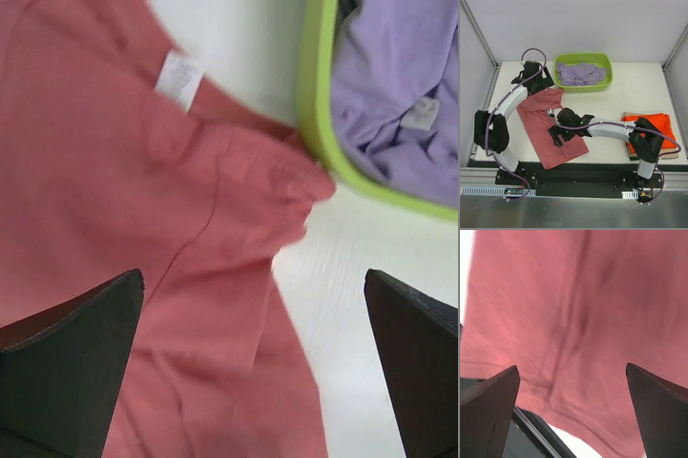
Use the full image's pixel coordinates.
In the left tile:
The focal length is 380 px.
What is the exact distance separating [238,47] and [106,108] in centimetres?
10.1

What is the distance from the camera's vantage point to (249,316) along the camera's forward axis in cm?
29.6

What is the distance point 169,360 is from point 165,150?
0.155 m

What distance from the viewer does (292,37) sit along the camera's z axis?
0.273 meters

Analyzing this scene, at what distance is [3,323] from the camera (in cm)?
25.1

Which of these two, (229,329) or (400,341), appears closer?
(400,341)

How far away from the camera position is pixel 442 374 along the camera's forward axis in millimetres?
83

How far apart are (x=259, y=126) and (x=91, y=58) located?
0.118 m

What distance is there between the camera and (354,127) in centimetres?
27.9

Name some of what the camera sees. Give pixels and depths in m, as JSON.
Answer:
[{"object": "white label", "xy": [178, 81], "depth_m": 0.255}]

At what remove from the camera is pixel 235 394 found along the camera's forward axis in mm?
307

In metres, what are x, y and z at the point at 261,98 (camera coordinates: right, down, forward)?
(0.024, -0.096, 0.273)

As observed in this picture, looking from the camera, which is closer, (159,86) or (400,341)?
(400,341)

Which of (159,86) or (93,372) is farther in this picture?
(159,86)

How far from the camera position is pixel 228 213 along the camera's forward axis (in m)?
0.279

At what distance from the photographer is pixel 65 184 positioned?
246mm

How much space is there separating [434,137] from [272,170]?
0.425ft

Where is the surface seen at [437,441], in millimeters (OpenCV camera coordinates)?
(51, 52, 86)
